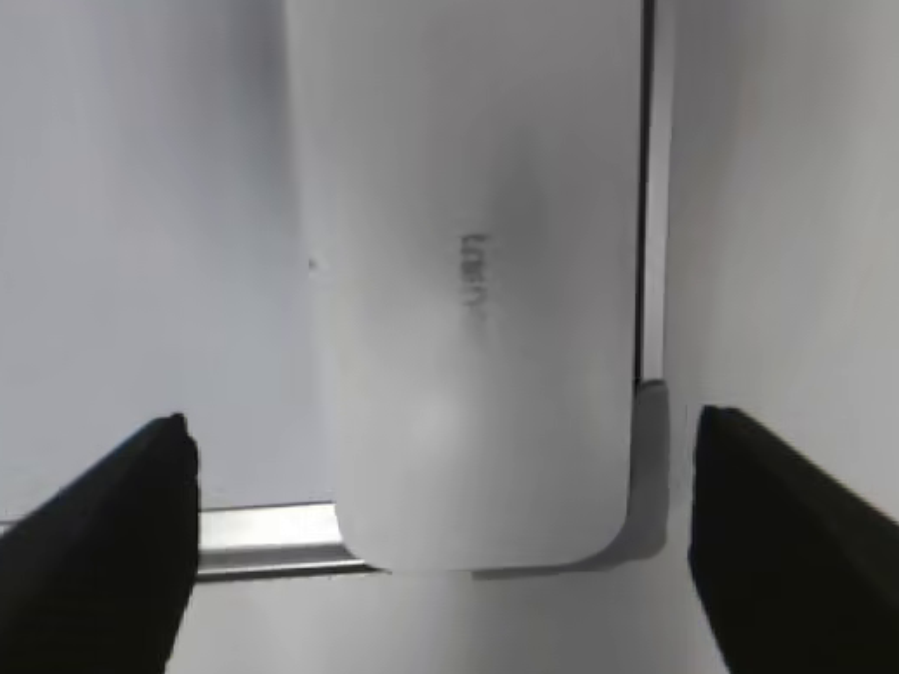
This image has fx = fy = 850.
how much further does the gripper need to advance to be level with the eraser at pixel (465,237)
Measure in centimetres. 5.2 centimetres
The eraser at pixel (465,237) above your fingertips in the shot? yes
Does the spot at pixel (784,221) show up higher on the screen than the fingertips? yes
